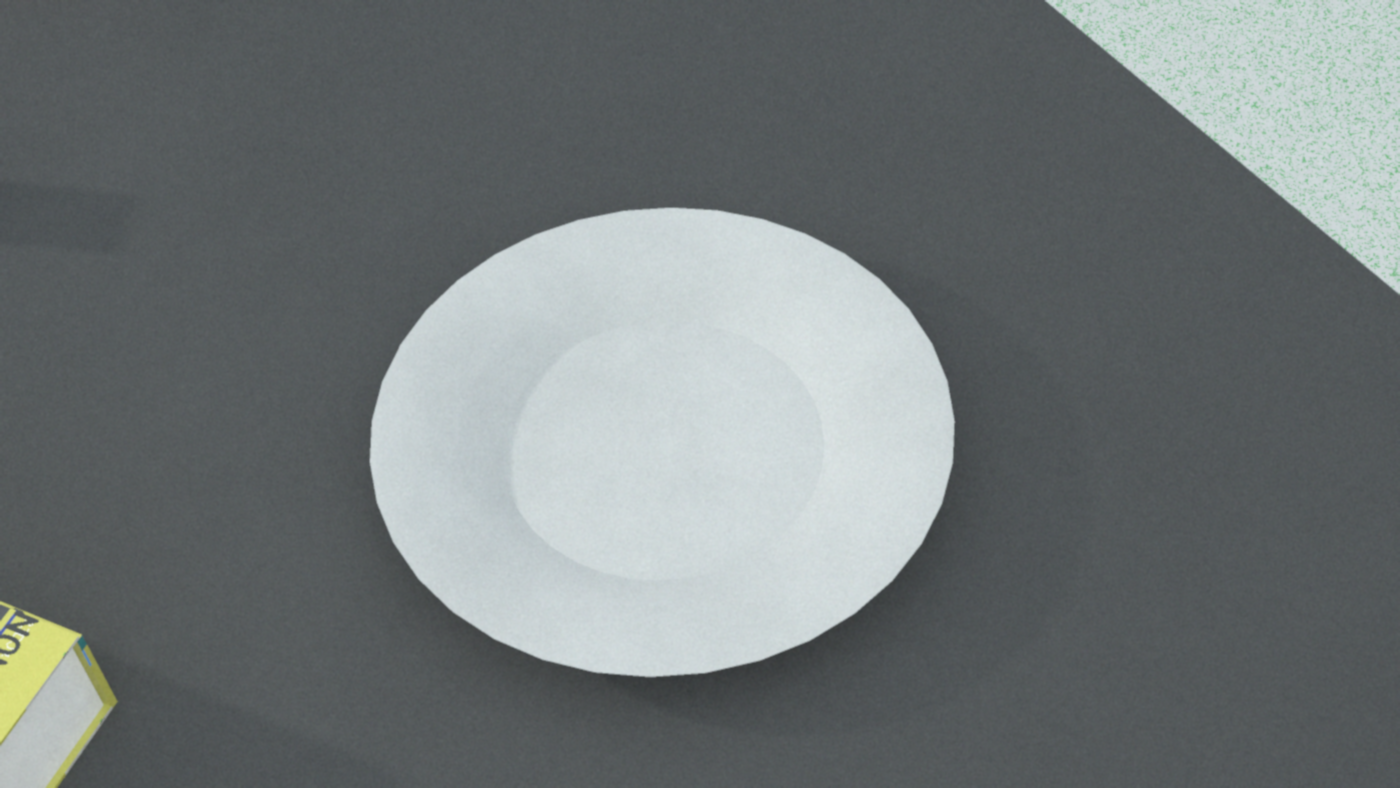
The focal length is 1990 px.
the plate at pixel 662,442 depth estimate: 52 centimeters
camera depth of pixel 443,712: 48 centimeters
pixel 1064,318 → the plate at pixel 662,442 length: 12 centimeters
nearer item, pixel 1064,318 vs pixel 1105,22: pixel 1064,318
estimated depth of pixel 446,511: 50 centimeters
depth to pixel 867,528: 50 centimeters
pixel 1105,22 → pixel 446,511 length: 153 centimeters
